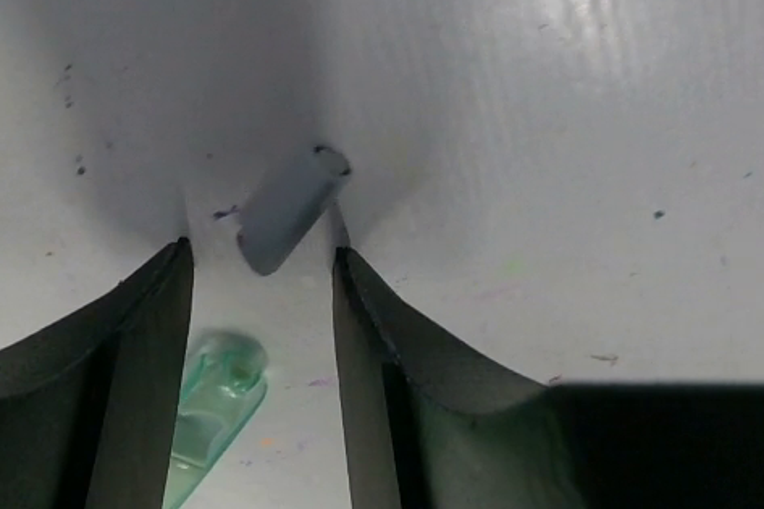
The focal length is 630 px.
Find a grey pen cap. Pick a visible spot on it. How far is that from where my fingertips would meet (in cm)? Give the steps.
Where the fingertips would meet: at (263, 259), depth ≈ 14.9 cm
Grey pen cap: at (291, 209), depth ≈ 14.2 cm
Forward = object depth - fingertip depth = 14.2 - 14.9 = -0.7 cm
Right of the fingertips ≈ 0.7 cm
Down from the fingertips ≈ -1.2 cm
Straight-line distance = sqrt(forward^2 + right^2 + down^2) = sqrt((-0.7)^2 + 0.7^2 + (-1.2)^2) = 1.6 cm
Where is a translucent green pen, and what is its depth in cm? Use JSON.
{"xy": [207, 414], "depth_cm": 16.9}
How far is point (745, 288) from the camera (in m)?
0.153
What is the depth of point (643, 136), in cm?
13.0
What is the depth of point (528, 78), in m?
0.123
